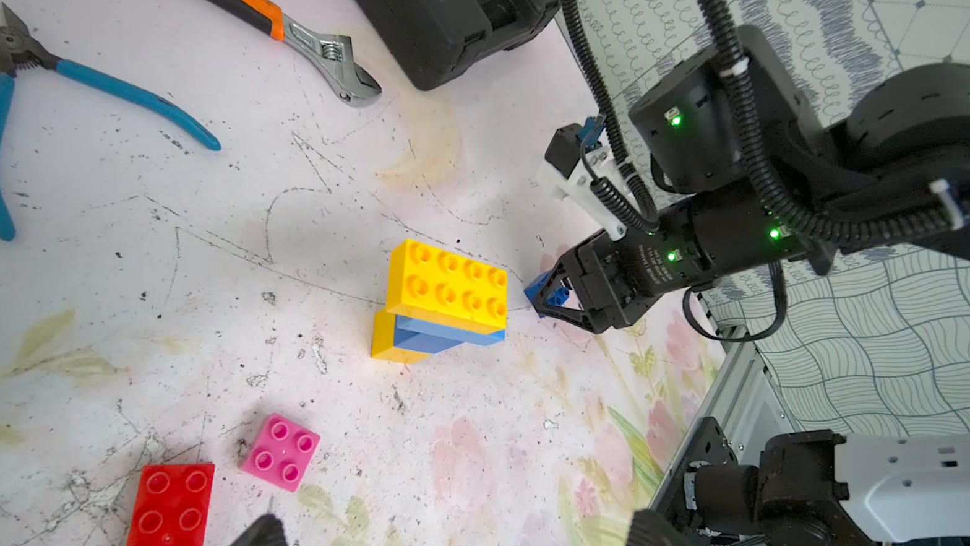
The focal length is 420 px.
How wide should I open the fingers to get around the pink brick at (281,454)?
3.2cm.
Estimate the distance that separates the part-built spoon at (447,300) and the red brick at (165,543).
17.4cm.
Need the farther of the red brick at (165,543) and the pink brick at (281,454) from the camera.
The pink brick.
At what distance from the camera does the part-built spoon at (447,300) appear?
20.8cm.
